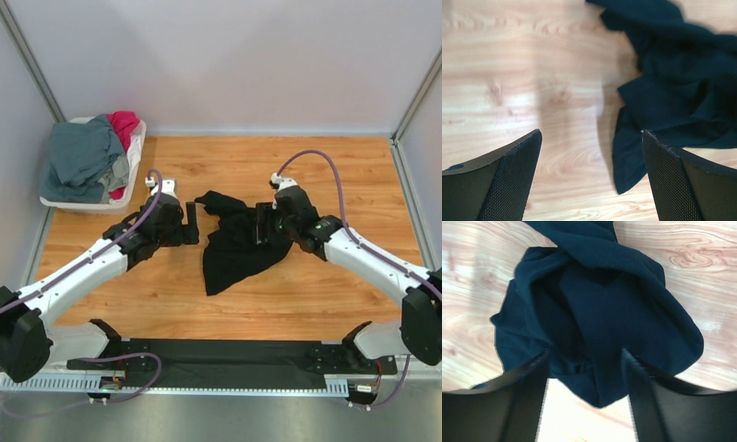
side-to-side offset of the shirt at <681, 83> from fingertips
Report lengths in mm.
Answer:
Just about 121 millimetres to the right.
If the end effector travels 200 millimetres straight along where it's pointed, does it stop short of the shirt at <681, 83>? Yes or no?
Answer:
No.
